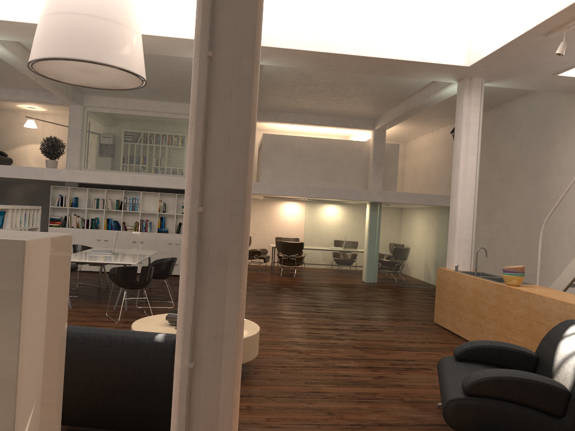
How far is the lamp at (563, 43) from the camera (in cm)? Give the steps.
Edges: (565, 30), (556, 54)
True size: about 37.2 cm
Size in the image = sqrt((565 - 556)^2 + (54 - 30)^2) = 26 px
Focal length: about 500 px
Distance = focal length * true size / size in the image = 500 * 37.2 / 26 = 715.4 cm
